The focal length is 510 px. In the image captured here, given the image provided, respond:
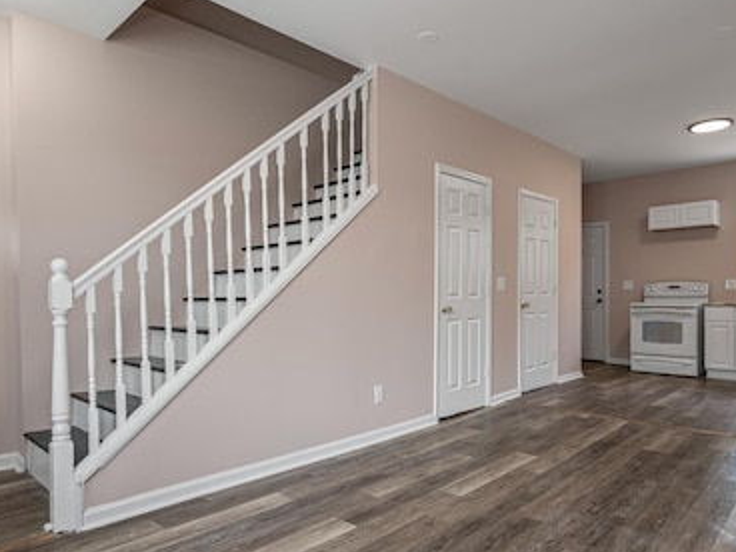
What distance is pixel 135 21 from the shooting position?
3.64 meters

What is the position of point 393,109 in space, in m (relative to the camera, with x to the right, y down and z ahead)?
(0.20, -1.31, 3.99)

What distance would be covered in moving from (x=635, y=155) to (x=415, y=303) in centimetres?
411

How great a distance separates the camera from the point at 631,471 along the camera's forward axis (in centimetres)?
312

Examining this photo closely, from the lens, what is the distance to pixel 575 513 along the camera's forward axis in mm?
2561

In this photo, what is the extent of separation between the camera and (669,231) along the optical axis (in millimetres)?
7101

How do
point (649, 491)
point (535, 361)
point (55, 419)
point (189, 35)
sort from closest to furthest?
point (55, 419) → point (649, 491) → point (189, 35) → point (535, 361)

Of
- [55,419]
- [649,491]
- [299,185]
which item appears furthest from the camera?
[299,185]

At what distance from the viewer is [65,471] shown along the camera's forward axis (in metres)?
2.39

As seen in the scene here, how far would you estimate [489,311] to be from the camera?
4909 mm

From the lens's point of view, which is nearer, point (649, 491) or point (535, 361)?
point (649, 491)

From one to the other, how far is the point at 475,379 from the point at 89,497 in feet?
10.7

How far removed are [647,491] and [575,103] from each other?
3.31m

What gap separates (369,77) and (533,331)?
330cm

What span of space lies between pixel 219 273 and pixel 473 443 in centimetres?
227

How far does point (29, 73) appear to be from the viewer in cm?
318

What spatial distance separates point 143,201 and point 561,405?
4.08 m

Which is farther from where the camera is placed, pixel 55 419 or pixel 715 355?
pixel 715 355

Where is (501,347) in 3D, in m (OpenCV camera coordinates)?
(1.33, 0.71, 5.09)

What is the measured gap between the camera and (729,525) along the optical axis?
2405 mm

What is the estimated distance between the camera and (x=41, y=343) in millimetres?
3191

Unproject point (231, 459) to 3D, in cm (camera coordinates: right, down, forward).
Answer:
(-79, 106, 295)

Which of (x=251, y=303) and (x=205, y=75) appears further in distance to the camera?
(x=205, y=75)
